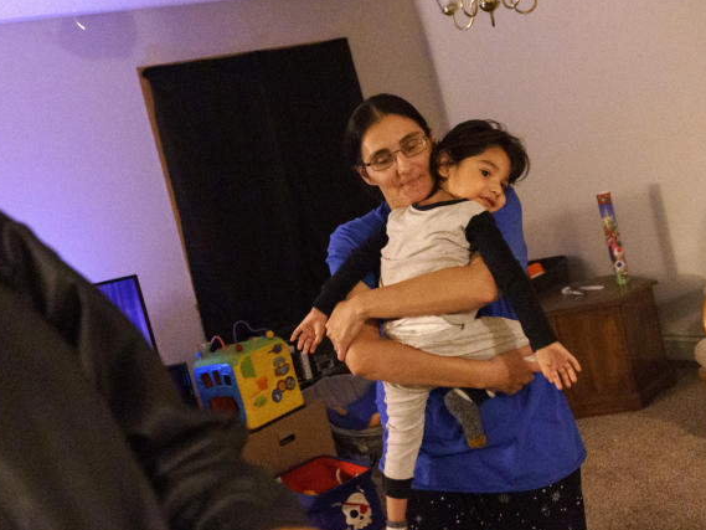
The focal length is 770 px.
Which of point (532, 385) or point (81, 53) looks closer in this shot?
point (532, 385)

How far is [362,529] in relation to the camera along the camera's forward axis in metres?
3.22

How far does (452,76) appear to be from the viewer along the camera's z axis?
5252 mm

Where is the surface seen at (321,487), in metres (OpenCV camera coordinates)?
(-0.14, 1.02, 3.59)

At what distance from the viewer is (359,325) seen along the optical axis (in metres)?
1.66

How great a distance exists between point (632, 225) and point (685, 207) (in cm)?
36

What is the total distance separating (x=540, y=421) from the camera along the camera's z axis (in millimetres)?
1567

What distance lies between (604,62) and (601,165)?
60 cm

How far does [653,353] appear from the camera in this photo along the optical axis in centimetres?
410

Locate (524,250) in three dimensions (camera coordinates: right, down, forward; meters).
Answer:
(0.39, -0.03, 1.75)

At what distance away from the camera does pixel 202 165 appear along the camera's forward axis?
14.3ft

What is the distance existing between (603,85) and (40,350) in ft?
14.0

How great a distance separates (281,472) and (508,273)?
236 centimetres

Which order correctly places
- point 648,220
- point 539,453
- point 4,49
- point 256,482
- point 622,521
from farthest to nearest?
1. point 648,220
2. point 4,49
3. point 622,521
4. point 539,453
5. point 256,482

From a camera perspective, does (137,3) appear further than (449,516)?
Yes

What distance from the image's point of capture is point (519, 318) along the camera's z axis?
63.0 inches

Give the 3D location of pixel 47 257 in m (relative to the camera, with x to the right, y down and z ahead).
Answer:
(-0.29, -0.01, 0.72)

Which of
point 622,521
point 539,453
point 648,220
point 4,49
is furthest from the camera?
point 648,220

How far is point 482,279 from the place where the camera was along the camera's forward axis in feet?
5.19

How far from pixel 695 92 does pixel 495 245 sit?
117 inches

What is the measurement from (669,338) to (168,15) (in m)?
3.41

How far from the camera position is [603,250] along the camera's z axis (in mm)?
4703
